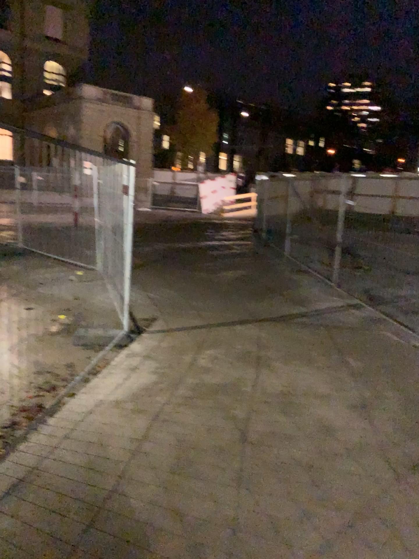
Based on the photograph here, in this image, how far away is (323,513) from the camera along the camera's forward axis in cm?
218

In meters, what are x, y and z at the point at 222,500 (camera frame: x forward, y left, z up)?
(2.21, -0.07, -1.08)

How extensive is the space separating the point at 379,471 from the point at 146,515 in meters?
1.32

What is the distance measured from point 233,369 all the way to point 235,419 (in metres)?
1.00

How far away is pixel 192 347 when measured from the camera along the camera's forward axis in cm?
461

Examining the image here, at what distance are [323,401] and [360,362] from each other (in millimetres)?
1179

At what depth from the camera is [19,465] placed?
234 centimetres

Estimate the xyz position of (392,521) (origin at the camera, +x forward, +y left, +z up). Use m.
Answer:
(2.15, -0.85, -1.15)

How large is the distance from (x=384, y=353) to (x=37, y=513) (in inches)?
150

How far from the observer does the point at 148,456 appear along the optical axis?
252cm

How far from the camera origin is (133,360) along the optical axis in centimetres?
409

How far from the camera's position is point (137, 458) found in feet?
8.16

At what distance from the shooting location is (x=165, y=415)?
3.05 m

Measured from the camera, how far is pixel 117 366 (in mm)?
3900

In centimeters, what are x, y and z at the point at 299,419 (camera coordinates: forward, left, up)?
(313, -61, -98)

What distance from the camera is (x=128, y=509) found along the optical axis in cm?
207
